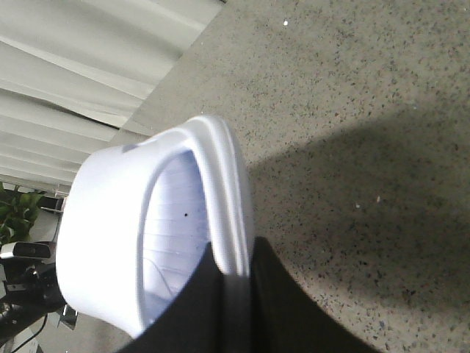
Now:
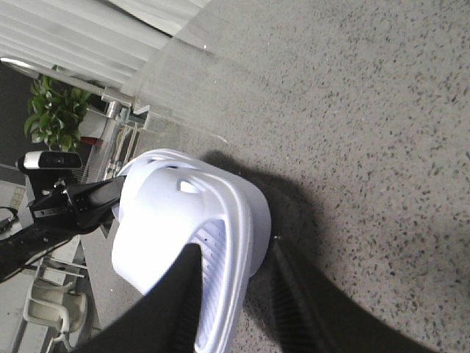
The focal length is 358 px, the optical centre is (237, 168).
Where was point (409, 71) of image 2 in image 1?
[288, 104]
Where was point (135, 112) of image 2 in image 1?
hidden
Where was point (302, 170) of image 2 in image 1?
hidden
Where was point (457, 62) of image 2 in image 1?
[310, 92]
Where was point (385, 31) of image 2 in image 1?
[272, 85]
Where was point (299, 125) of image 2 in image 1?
hidden
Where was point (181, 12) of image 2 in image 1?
[125, 106]
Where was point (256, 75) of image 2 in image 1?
hidden
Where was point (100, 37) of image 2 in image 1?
[51, 139]
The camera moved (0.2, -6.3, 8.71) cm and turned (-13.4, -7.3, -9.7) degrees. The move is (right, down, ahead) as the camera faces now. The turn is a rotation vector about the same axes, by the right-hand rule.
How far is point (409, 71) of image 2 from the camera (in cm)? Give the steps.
Same point in image 1: (288, 104)
Lens distortion: small
With the camera's turn undone = (288, 104) rotated by (13.4, 7.3, 9.7) degrees = (360, 24)
Disparity in x = 360 − 409 = -49 px
Pixels from centre = 360 − 237 = 123 px
Depth = (focal length × move right − pixels from centre × move ahead) ÷ disparity = (358 × 0.2 − 123 × 8.71) ÷ (-49) = (71.6 − 1071.33) ÷ (-49) = -999.73 ÷ (-49) = 20.4 cm
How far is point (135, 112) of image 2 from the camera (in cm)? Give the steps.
Same point in image 1: hidden, so can't triangulate
Depth ≈ 105.9 cm
